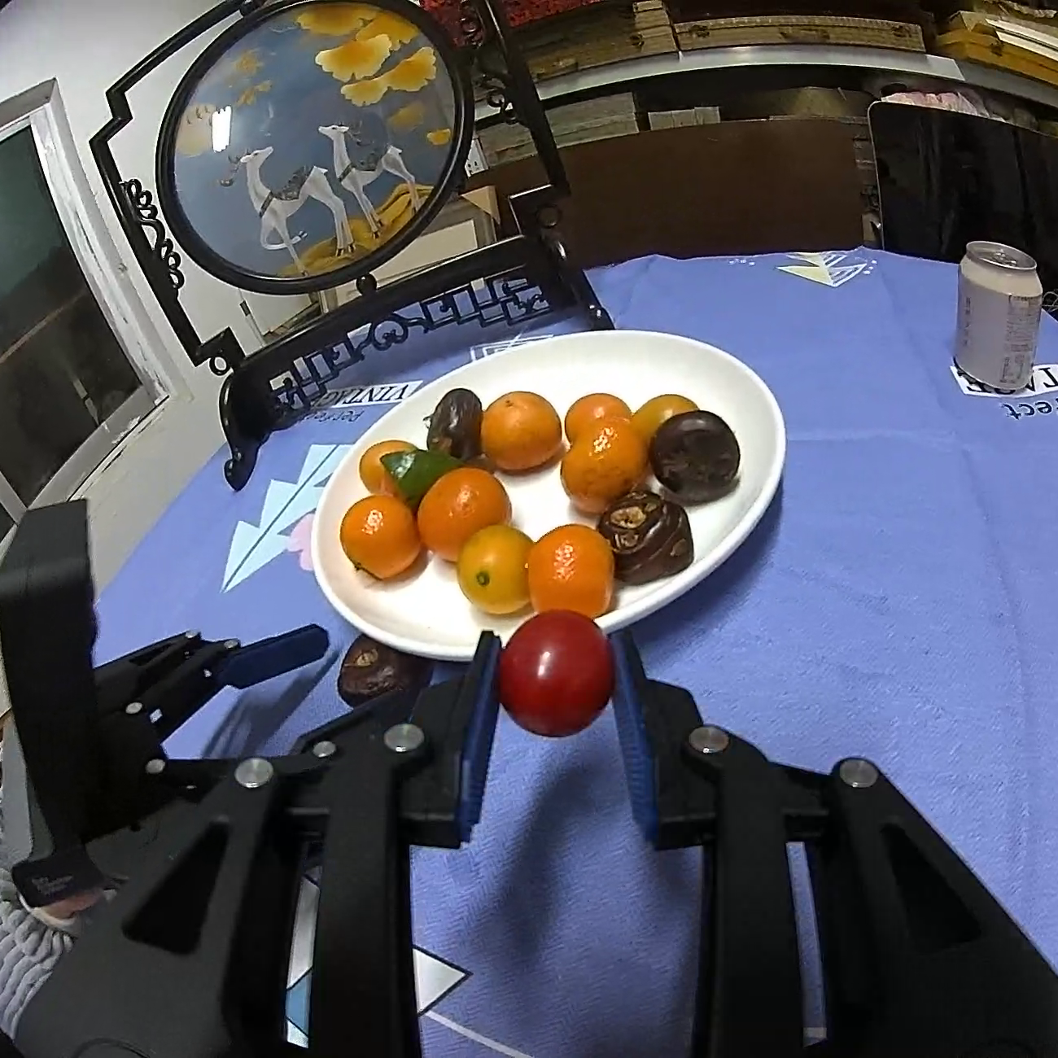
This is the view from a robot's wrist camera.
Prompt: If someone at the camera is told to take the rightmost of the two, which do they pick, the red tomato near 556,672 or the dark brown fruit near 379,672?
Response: the red tomato

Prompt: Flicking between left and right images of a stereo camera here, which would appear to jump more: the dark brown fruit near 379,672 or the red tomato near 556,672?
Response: the red tomato

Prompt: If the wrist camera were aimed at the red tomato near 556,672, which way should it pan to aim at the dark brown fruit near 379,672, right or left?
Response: left

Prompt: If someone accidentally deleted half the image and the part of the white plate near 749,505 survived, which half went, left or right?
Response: left

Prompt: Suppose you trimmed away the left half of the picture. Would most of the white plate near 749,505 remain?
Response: yes

